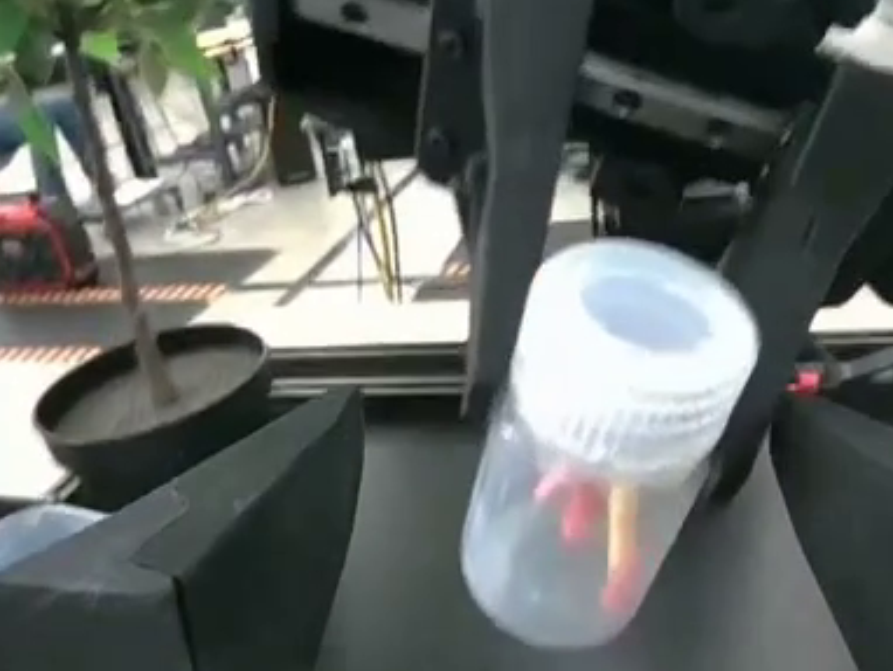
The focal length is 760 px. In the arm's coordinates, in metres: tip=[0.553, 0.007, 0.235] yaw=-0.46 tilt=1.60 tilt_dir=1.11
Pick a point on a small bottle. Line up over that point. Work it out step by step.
Small bottle: pixel (639, 342)
Where the gripper would land: (572, 419)
Offset right in the image ≈ 0.008 m
Offset up in the image ≈ -0.010 m (measured in the arm's xy plane; from this camera angle, the point appears above the landing spot)
Image right, in the arm's axes = (cos(yaw), sin(yaw)) = (cos(-0.46), sin(-0.46)) = (0.896, -0.444)
Image up, in the arm's axes = (-sin(yaw), cos(yaw)) = (0.444, 0.896)
Move = offset right * image right + offset up * image up = 0.008 * (0.896, -0.444) + (-0.010) * (0.444, 0.896) = (0.003, -0.013) m
Goal = tip + move = (0.553, 0.007) + (0.003, -0.013) = (0.556, -0.006) m
Distance to move = sqrt(0.003^2 + (-0.013)^2) = 0.013 m
Lined up to begin with (within 0.02 m)? 0.013 < 0.02, so yes
